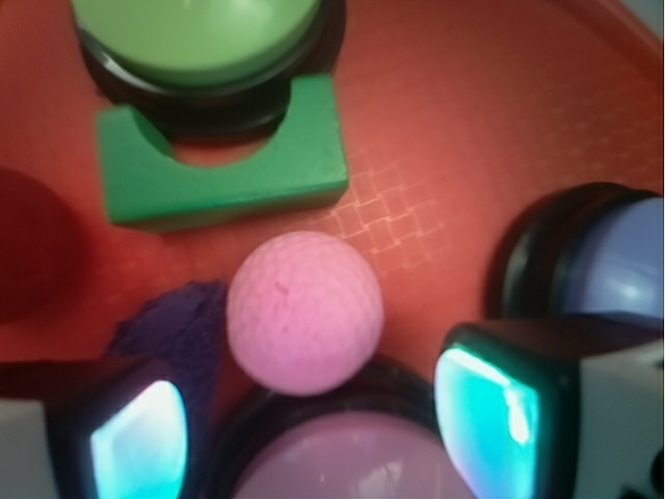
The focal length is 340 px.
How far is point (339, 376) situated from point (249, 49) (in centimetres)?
8.1

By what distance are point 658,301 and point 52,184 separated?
0.185 m

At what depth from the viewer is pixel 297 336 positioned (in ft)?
0.257

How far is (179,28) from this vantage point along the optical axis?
0.079 metres

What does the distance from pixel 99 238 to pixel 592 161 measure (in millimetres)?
175

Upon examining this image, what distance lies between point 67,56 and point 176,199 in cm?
7.9

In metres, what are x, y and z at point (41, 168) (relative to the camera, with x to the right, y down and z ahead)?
(-0.090, -0.028, 0.105)

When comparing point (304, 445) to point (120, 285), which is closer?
point (304, 445)

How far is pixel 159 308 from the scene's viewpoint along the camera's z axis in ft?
0.325

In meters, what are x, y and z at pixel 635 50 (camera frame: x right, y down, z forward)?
(0.135, -0.086, 0.123)

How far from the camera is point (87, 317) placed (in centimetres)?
10.5

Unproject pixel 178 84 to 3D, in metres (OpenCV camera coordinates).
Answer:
(-0.035, -0.043, 0.085)

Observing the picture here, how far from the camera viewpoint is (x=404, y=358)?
110mm

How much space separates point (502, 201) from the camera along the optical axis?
0.115 m

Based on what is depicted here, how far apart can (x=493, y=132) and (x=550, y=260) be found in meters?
0.049

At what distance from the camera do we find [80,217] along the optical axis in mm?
106

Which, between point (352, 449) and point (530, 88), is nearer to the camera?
point (352, 449)

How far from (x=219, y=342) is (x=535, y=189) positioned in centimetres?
11.7

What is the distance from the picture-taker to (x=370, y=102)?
4.44 inches

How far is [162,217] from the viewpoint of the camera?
83mm
